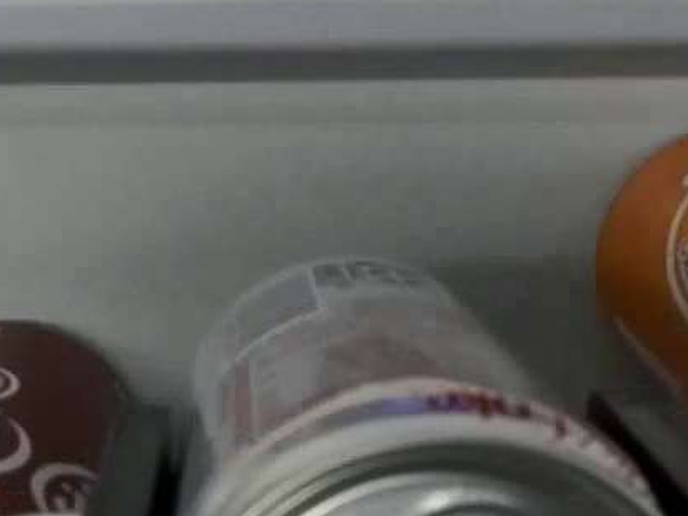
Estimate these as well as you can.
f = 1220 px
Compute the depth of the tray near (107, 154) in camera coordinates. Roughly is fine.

26 cm

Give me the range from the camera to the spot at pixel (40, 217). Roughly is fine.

26 cm

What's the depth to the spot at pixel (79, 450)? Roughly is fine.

22 cm

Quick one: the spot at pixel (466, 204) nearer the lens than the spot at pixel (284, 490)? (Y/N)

N

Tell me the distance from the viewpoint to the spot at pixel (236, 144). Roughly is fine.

26 cm

